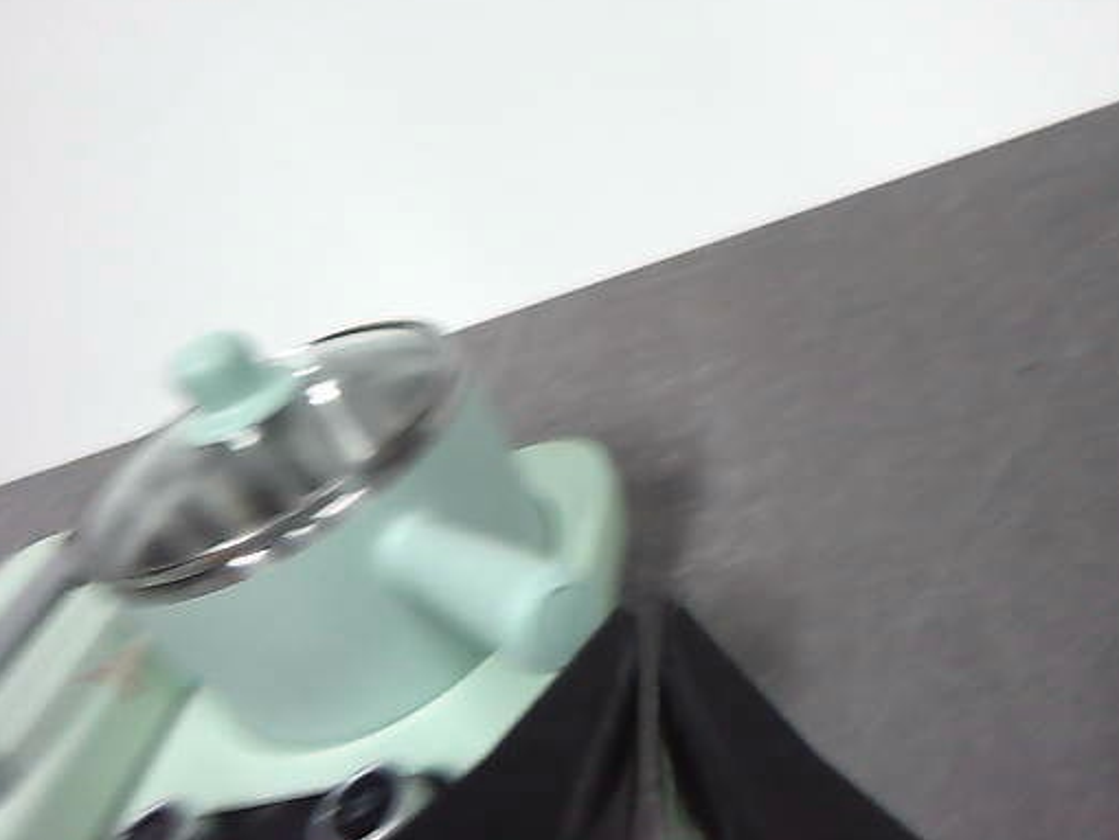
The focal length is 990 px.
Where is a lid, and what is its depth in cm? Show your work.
Location: (286, 437)
Edge pixels: (89, 570), (397, 323)
Size in pixels = sqrt((397 - 89)^2 + (570 - 323)^2) = 395 px
Real size: about 14.5 cm
Depth = focal length * real size / size in pixels = 990 * 14.5 / 395 = 36.3 cm
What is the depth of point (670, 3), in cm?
68.0
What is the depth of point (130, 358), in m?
0.87
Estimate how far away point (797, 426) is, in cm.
50.8
